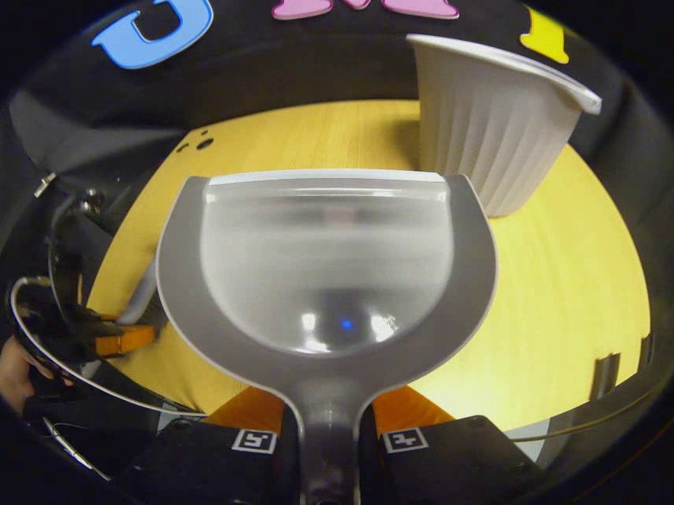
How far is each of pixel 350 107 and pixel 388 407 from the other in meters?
0.64

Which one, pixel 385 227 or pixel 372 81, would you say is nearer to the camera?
pixel 385 227

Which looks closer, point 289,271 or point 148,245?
point 289,271

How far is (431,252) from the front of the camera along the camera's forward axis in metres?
0.16

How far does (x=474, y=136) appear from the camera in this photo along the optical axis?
0.646 feet

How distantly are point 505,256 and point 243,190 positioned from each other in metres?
0.32

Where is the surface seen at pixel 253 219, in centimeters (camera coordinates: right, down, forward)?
(-5.7, -2.6, 16.5)

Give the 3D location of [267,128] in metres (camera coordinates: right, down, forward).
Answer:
(-0.164, -0.343, 0.523)

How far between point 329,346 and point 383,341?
33 mm

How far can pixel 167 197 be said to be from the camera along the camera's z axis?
46.2 centimetres

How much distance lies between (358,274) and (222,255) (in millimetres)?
92

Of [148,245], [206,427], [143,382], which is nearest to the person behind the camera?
[206,427]

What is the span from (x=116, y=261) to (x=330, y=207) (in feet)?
1.79

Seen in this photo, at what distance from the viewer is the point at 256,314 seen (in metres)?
0.15

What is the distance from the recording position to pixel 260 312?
148 mm

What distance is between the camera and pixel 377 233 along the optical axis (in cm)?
16.4

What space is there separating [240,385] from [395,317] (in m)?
0.22

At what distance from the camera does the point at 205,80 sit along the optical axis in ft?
1.36

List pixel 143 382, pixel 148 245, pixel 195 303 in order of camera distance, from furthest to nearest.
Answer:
pixel 148 245 > pixel 143 382 > pixel 195 303

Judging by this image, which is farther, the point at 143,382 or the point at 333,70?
the point at 333,70

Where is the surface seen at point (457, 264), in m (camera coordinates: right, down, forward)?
(0.078, 0.009, 0.151)

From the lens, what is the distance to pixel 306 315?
150mm

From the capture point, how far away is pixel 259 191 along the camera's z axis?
0.535 feet
